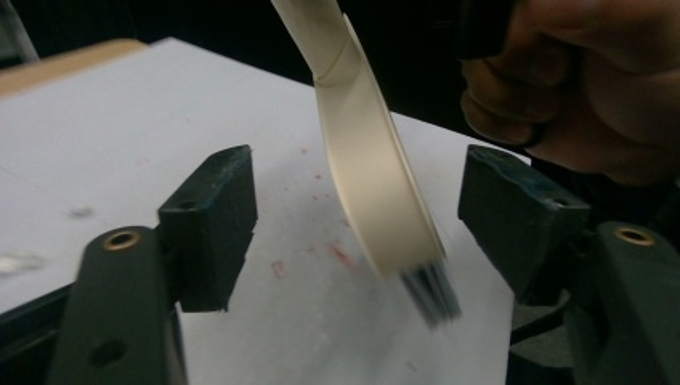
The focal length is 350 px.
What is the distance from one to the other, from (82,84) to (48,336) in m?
0.422

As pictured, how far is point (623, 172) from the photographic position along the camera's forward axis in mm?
148

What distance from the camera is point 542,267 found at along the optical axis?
78 millimetres

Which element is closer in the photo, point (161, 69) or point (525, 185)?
point (525, 185)

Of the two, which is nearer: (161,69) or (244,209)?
(244,209)

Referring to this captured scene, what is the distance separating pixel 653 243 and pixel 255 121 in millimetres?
346

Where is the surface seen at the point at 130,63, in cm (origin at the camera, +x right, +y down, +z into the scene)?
(-26.2, -16.2, 43.1)

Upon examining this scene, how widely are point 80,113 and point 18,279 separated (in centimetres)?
19.7

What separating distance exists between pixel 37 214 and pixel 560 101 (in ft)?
1.078

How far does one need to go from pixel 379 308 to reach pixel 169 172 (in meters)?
0.206

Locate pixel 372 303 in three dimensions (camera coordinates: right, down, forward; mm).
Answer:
(21, 72, 224)

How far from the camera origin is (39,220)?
0.243 m

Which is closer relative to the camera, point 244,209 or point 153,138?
point 244,209

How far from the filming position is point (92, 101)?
1.183 feet

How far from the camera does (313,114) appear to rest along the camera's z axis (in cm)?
39.2

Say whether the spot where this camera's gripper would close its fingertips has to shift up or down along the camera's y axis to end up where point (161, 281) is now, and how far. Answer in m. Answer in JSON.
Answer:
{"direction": "down", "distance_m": 0.021}

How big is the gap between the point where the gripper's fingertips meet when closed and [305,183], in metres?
0.199

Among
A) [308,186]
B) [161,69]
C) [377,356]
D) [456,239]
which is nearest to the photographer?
[377,356]

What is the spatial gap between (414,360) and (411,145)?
22.7 centimetres

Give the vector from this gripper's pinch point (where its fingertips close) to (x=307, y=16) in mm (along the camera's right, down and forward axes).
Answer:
(-17, -60, 19)

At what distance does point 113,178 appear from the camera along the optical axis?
0.281 meters

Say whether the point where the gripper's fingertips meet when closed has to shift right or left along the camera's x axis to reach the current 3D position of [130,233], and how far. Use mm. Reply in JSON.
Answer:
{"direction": "left", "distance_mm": 51}

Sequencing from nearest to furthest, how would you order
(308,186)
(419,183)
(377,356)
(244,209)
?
1. (244,209)
2. (377,356)
3. (308,186)
4. (419,183)

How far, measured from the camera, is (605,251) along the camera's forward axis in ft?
0.223

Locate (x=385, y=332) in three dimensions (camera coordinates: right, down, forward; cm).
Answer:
(2.8, 8.5, 21.1)

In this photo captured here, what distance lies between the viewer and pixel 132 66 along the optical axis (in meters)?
0.427

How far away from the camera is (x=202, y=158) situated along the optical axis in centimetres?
31.4
